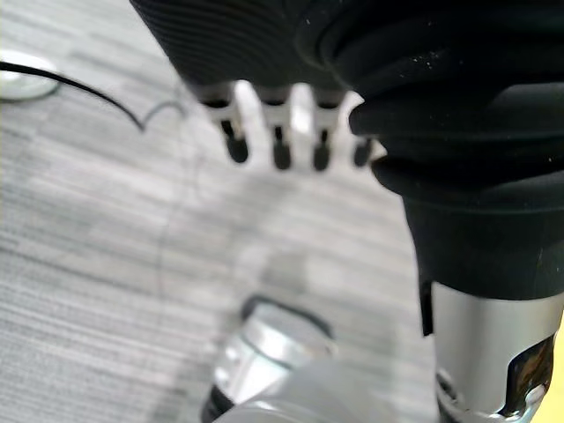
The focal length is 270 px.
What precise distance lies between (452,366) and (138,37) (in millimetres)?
788

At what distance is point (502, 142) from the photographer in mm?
72

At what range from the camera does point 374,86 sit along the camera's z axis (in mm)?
89

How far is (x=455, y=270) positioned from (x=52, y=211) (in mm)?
585

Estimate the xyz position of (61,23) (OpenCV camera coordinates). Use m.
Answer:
(-0.493, -0.426, 0.557)

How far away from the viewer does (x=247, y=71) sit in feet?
0.434

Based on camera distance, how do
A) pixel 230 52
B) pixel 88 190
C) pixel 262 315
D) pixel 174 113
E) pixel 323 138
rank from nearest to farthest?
1. pixel 230 52
2. pixel 323 138
3. pixel 262 315
4. pixel 88 190
5. pixel 174 113

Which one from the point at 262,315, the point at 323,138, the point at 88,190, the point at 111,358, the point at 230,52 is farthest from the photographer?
the point at 88,190

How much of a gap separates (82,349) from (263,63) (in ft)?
1.620

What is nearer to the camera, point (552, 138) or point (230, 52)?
point (552, 138)

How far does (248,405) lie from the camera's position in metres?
0.165

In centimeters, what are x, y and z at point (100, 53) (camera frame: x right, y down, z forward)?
(-40.3, -35.6, 55.7)

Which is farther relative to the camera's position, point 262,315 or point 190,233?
point 190,233

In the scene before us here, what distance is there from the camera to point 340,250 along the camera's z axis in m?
0.541

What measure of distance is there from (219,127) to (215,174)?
36.7 centimetres

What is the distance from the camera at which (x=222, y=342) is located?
44.8 cm

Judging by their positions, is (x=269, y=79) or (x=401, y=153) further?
(x=269, y=79)

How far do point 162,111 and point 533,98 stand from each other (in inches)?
24.34

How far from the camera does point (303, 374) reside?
21.4 centimetres

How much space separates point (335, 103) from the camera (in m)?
0.161

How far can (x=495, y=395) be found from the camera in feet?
0.431

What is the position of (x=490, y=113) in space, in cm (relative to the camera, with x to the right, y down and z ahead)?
(5.0, -2.7, 6.7)

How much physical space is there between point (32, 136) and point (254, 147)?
402mm
